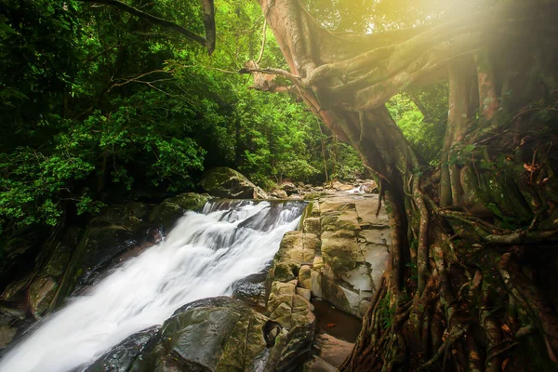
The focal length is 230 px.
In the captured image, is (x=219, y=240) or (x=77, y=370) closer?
(x=77, y=370)

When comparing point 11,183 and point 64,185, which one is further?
point 64,185

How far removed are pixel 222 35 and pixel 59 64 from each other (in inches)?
215

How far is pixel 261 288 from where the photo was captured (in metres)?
4.97

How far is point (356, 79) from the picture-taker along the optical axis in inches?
127

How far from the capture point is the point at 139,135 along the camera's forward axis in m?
6.93

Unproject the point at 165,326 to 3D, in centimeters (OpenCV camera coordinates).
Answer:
(-199, 247, 407)

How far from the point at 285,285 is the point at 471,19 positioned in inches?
165

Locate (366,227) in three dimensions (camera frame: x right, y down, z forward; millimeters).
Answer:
(1653, 778, 4367)

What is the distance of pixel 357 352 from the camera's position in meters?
2.59

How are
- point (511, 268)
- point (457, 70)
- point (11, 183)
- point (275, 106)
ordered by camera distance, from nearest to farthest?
point (511, 268) < point (457, 70) < point (11, 183) < point (275, 106)

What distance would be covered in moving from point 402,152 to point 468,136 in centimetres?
107

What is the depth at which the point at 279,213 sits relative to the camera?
7645 millimetres

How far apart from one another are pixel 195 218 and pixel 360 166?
15791 millimetres

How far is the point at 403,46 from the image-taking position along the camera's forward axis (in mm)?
2775

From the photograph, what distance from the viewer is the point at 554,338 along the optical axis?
1.48 metres

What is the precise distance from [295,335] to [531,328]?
221 centimetres

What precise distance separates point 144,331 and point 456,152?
5.78m

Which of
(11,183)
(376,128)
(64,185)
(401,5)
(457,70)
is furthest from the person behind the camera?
(64,185)

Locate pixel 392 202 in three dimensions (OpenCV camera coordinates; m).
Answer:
(1.87, 0.27, 3.82)

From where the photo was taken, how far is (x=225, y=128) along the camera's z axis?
35.3 feet

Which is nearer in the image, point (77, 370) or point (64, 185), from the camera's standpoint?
point (77, 370)

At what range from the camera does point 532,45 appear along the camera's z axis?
2.37 m
